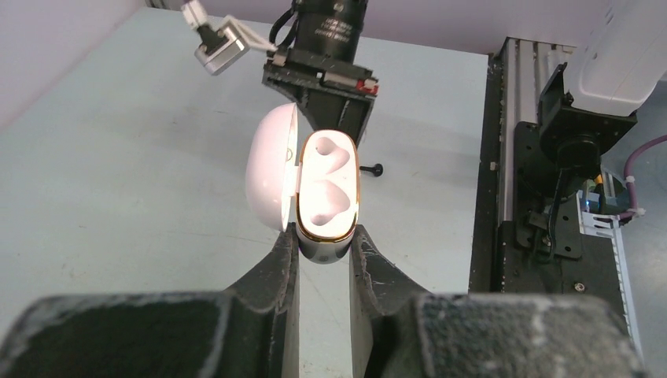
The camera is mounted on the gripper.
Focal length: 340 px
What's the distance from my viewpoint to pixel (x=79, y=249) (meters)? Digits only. 0.403
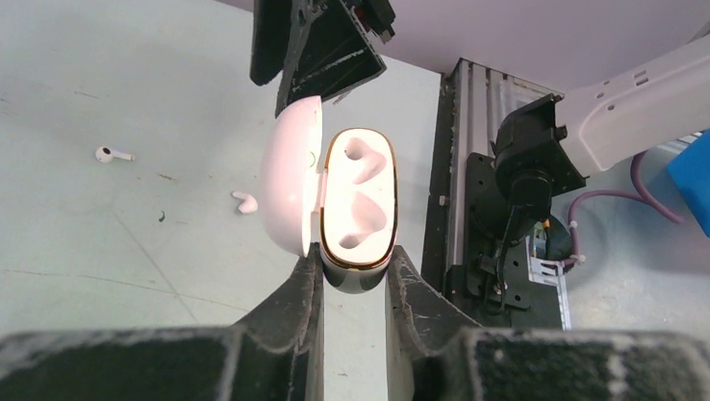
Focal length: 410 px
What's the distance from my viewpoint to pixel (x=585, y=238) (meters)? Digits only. 0.489
